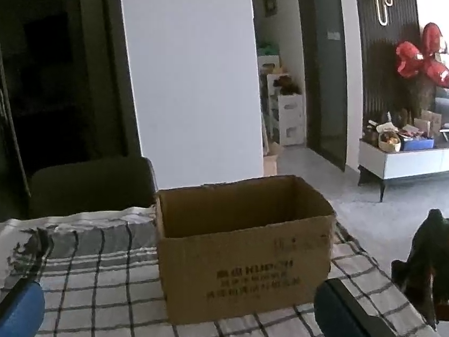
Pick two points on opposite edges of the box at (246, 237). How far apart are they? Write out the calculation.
Real size ≈ 20.6 cm
Edge pixels: (239, 180), (256, 314)
Apparent size = √((256 - 239)² + (314 - 180)²) = 135 px
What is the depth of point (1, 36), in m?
1.432
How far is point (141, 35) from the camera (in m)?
1.360
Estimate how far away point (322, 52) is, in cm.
292.2
